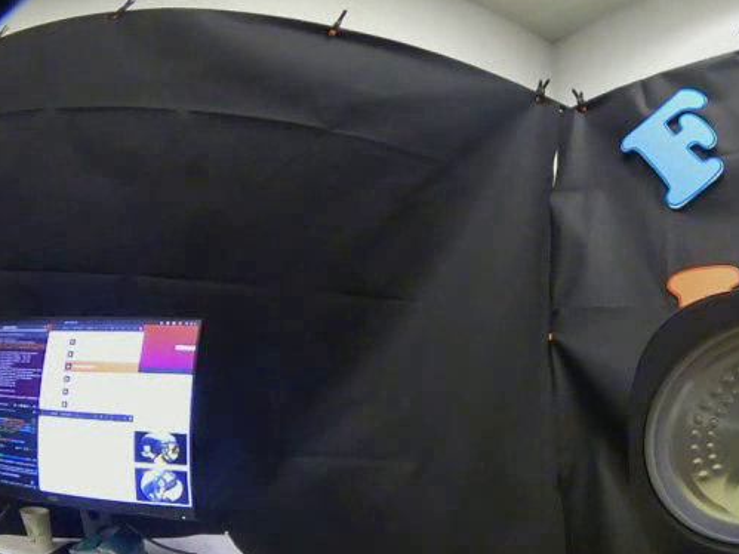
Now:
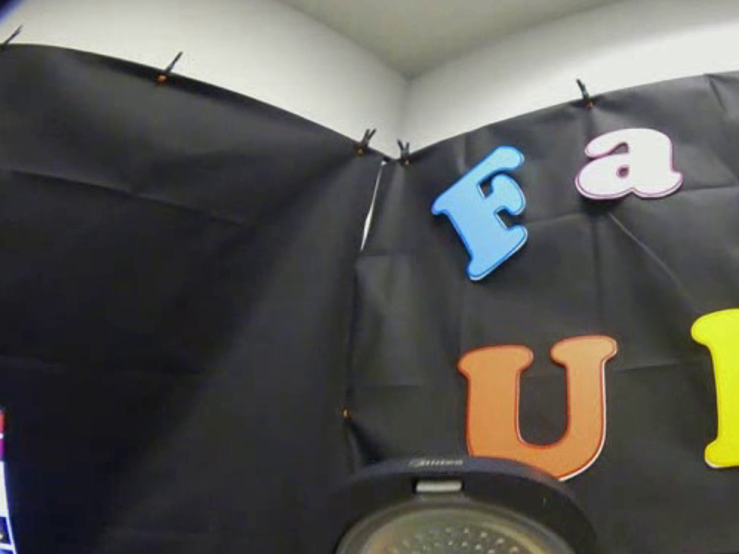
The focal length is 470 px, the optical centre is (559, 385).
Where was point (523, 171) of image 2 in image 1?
[707, 110]
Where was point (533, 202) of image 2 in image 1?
[723, 137]
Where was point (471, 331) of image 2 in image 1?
[677, 253]
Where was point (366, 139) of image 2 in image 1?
[541, 89]
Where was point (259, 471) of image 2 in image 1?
[464, 393]
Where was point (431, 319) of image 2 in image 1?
[634, 245]
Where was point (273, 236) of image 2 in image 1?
[468, 171]
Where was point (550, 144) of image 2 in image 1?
[727, 87]
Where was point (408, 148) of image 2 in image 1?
[582, 97]
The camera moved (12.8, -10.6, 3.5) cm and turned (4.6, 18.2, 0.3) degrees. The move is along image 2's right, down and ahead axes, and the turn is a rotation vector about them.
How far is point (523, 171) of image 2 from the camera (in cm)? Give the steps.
Same point in image 1: (707, 110)
Lens distortion: too large to triangulate
Depth by eye ≈ 100.3 cm
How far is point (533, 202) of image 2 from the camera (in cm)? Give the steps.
Same point in image 1: (723, 137)
Lens distortion: too large to triangulate
Depth by eye ≈ 97.7 cm
